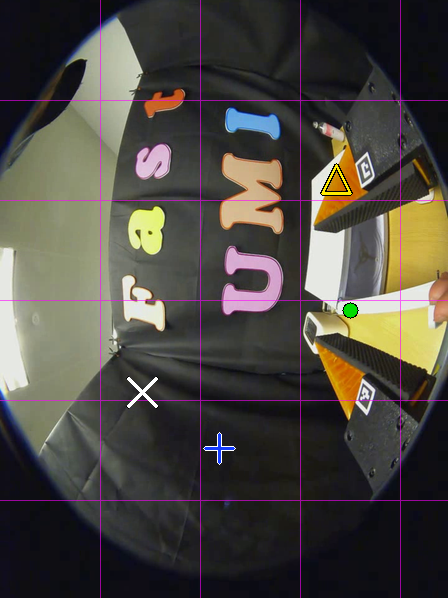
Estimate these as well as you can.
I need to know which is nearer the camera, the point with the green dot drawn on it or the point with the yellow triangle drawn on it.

the point with the yellow triangle drawn on it

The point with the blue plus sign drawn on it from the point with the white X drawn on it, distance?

roughly 47.7cm

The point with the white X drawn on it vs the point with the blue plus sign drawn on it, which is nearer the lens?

the point with the blue plus sign drawn on it

